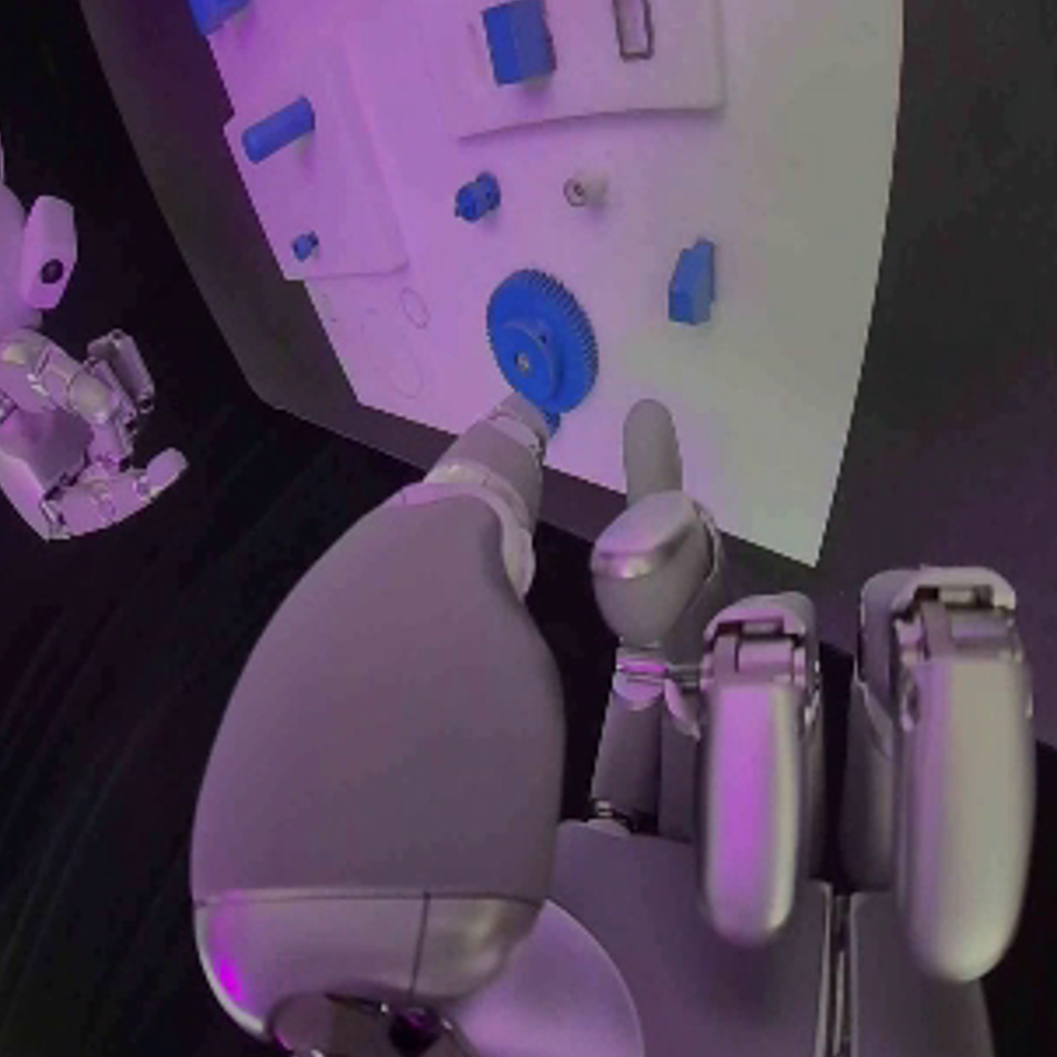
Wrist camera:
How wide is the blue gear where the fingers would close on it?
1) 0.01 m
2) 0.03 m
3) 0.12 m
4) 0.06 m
4) 0.06 m
